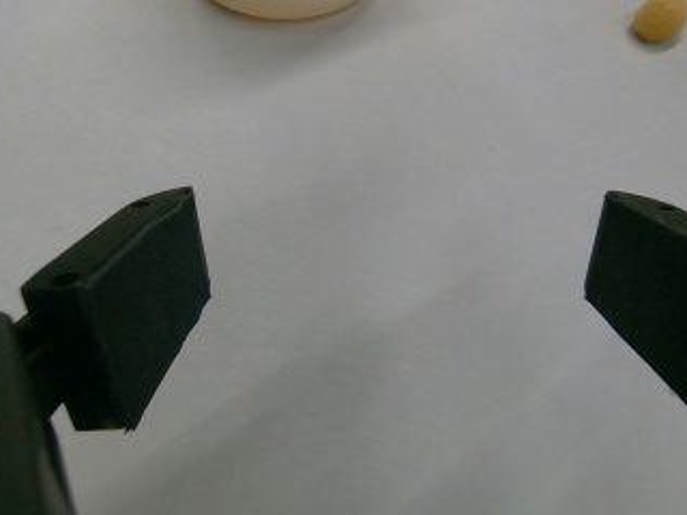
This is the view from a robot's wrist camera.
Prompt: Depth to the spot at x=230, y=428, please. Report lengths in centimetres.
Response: 13.0 cm

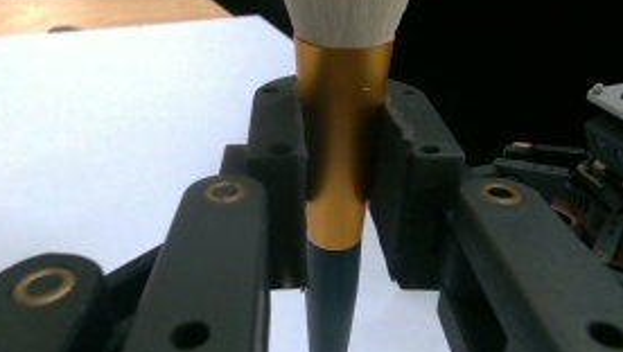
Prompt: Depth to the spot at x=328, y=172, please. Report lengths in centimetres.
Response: 11.0 cm

